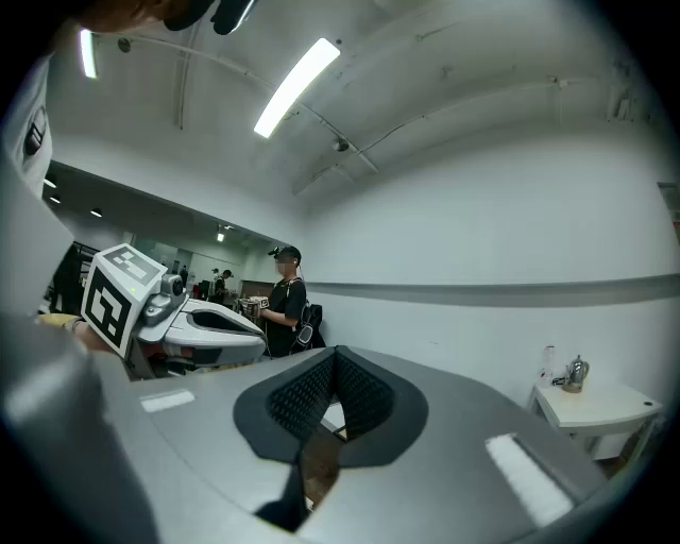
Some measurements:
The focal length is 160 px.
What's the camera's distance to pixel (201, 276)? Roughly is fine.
about 4.8 meters

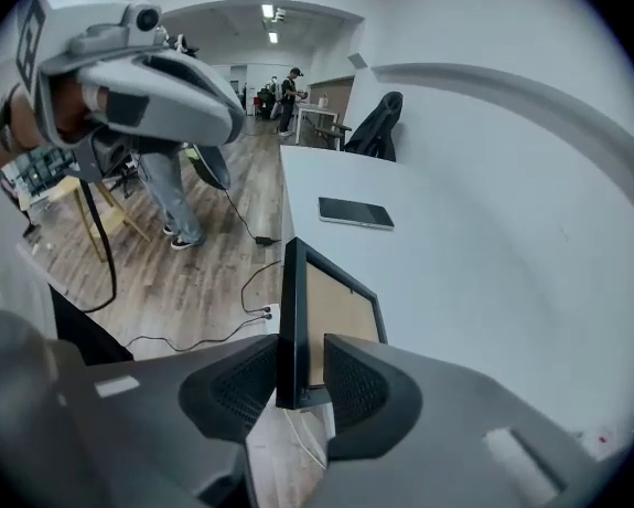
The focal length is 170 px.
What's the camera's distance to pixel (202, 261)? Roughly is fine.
about 1.0 meters

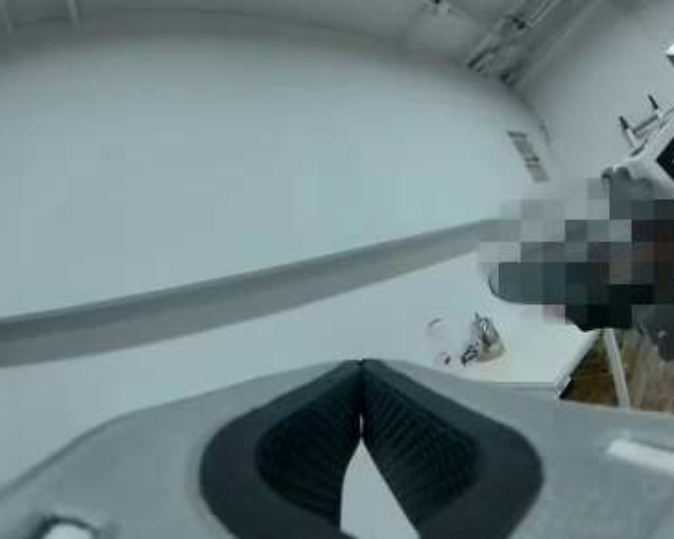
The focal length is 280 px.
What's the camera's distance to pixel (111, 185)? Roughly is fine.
about 0.8 meters

